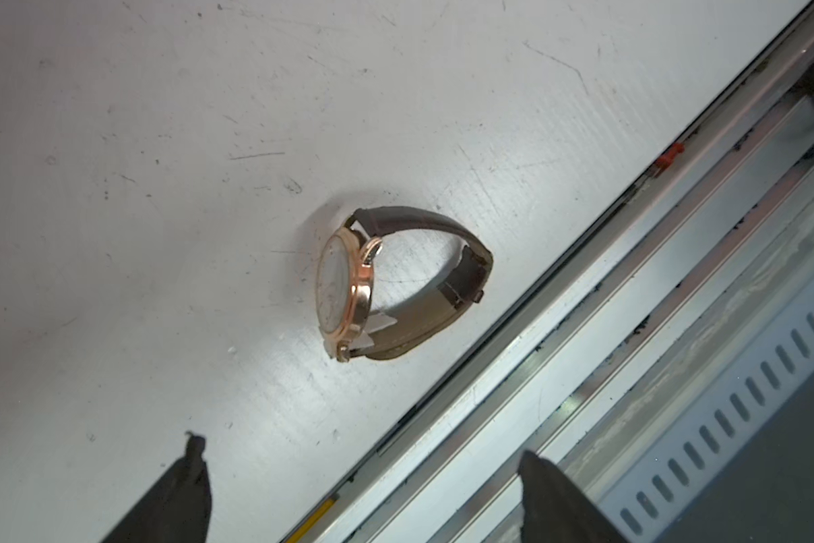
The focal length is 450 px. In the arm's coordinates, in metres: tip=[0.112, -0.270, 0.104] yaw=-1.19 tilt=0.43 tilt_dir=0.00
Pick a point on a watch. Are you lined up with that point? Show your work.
Watch: at (377, 340)
Where the gripper would land: (325, 354)
Gap right in the picture ~ 0.020 m
Gap up in the picture ~ 0.003 m
Picture right, in the arm's axes = (cos(yaw), sin(yaw)) = (cos(-1.19), sin(-1.19)) = (0.372, -0.928)
Picture up, in the arm's axes = (-sin(yaw), cos(yaw)) = (0.928, 0.372)
Move = gap right * picture right + gap up * picture up = 0.020 * (0.372, -0.928) + 0.003 * (0.928, 0.372) = (0.010, -0.017) m
Target = tip + move = (0.112, -0.270) + (0.010, -0.017) = (0.122, -0.287) m
Distance to move = sqrt(0.010**2 + (-0.017)**2) = 0.01972 m
Lined up (within 0.02 m)? 0.01972 < 0.02, so yes
